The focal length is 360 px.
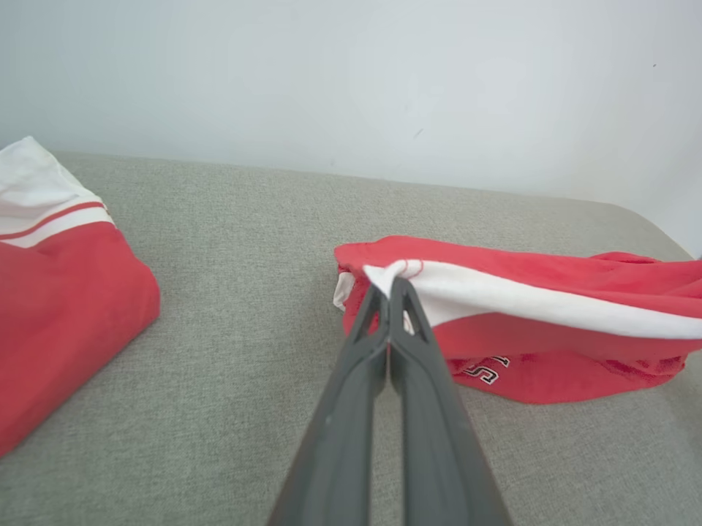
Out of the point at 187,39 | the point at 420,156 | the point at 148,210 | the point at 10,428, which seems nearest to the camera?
the point at 10,428

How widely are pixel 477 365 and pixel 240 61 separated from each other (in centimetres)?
39.6

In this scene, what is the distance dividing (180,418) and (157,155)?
38.7 cm

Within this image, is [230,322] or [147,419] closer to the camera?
[147,419]

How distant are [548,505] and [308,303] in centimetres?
16.8

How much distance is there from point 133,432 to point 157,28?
0.38m

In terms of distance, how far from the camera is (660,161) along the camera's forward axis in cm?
68.2

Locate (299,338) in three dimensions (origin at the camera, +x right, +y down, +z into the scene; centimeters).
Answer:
(-2.8, 4.2, 20.4)

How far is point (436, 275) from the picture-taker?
111 millimetres

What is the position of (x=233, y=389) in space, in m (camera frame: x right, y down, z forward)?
(-0.056, 0.060, 0.177)

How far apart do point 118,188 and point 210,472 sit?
0.21m

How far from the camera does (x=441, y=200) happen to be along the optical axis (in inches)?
14.51

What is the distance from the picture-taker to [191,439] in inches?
6.30

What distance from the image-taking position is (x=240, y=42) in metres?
0.39

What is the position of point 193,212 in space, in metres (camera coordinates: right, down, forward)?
(-0.110, -0.035, 0.261)

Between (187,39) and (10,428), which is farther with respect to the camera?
(187,39)

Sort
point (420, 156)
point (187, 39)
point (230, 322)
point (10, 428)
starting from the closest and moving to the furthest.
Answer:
point (10, 428), point (230, 322), point (187, 39), point (420, 156)

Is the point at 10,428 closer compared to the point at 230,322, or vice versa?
the point at 10,428

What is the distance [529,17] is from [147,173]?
1.589 ft

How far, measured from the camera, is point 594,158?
635 mm

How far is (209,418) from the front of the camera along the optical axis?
0.17 m

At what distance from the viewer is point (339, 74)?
43.3 centimetres

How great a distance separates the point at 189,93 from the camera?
0.41 metres
